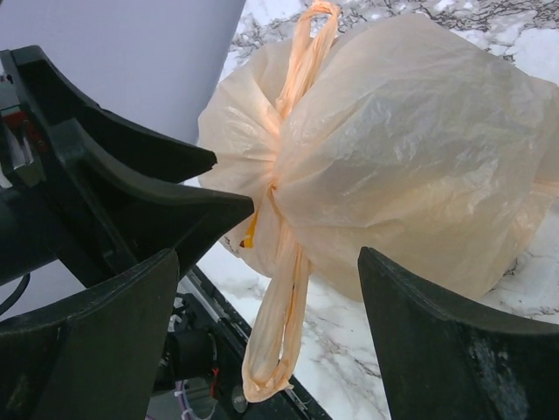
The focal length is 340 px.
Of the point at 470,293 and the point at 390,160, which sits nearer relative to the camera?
the point at 390,160

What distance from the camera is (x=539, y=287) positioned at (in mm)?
233

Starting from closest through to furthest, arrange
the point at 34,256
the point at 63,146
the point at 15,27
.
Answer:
the point at 63,146 < the point at 34,256 < the point at 15,27

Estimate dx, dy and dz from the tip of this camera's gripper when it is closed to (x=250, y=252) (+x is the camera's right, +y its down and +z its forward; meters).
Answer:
(-0.019, 0.013, 0.125)

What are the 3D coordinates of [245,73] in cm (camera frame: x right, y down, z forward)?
(-3.1, -11.8, 29.0)

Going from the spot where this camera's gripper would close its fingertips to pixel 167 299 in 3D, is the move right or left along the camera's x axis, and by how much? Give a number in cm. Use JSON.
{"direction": "left", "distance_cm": 4.0}

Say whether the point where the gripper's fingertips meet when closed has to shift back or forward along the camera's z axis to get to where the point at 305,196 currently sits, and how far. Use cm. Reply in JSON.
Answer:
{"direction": "forward", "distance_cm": 5.7}

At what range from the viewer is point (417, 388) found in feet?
0.286

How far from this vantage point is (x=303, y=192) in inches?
8.09

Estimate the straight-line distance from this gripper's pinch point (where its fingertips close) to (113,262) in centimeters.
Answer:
6.8

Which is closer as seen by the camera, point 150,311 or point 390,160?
point 150,311

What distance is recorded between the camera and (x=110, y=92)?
538 millimetres

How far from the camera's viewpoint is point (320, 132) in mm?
197

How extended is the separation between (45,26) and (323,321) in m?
0.528

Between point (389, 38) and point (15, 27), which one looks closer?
point (389, 38)

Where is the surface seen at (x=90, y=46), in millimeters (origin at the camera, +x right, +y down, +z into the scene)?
(-283, -243, 500)

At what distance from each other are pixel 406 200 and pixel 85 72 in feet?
1.727

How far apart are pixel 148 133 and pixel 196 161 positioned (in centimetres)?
4.0

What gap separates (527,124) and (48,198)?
0.756 ft

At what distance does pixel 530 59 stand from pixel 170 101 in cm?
51.9

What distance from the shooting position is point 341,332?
34.0cm

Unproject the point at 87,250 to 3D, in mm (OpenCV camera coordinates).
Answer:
(-86, 17, 151)

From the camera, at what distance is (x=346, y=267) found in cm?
21.2

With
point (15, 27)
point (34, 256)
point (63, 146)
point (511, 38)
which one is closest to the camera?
point (63, 146)

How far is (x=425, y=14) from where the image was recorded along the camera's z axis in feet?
1.057

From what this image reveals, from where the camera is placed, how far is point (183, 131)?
24.92 inches

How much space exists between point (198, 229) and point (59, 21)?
1.547ft
